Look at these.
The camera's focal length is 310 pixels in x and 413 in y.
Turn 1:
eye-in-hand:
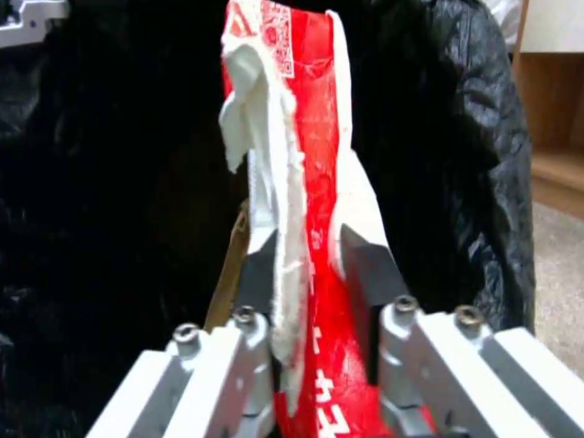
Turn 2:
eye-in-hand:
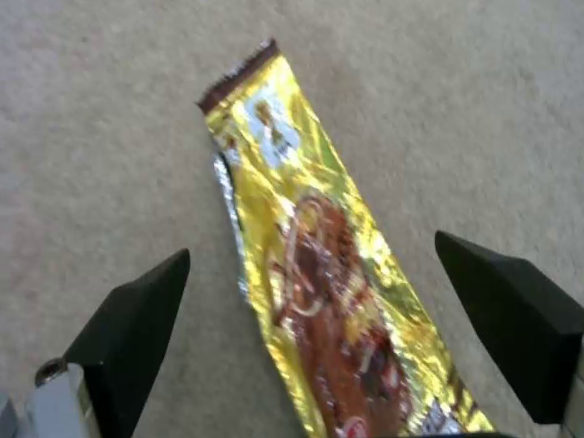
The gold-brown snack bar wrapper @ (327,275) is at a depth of 136 millimeters.
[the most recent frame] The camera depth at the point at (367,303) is 135 millimeters.
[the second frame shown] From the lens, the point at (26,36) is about 175 millimeters away.
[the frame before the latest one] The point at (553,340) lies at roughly 451 millimeters from the camera.
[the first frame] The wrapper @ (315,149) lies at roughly 139 millimeters from the camera.
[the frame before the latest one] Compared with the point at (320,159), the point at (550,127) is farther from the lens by 749 millimeters.
